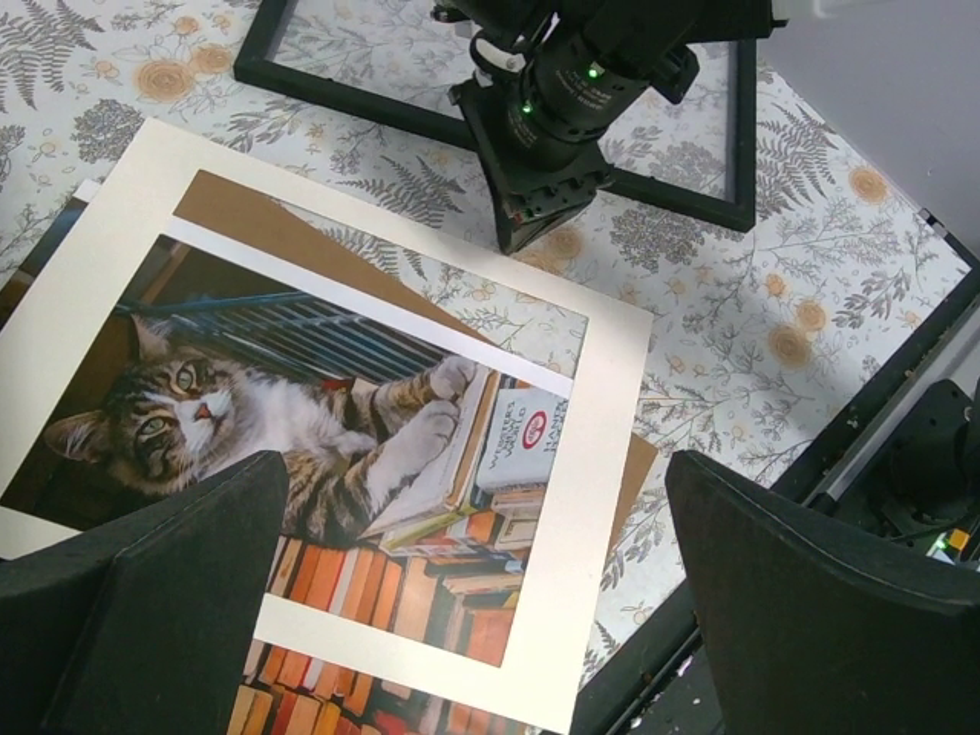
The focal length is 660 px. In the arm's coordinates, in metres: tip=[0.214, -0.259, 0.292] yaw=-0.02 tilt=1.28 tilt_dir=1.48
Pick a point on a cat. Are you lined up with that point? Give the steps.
Cat: pixel (196, 409)
Where the gripper would land, going straight down: (378, 579)
Error right in the picture ≈ -0.120 m
Error up in the picture ≈ 0.098 m
Picture right, in the arm's axes = (cos(yaw), sin(yaw)) = (cos(-0.02), sin(-0.02)) = (1.000, -0.020)
Picture up, in the arm's axes = (-sin(yaw), cos(yaw)) = (0.020, 1.000)
Move = error right × picture right + error up × picture up = -0.120 × (1.000, -0.020) + 0.098 × (0.020, 1.000) = (-0.118, 0.100) m
Target = tip + move = (0.214, -0.259) + (-0.118, 0.100) = (0.096, -0.159) m
Length of the move = √((-0.118)² + 0.100²) = 0.155 m
Lined up (within 0.02 m)? 0.155 ≥ 0.02, so no
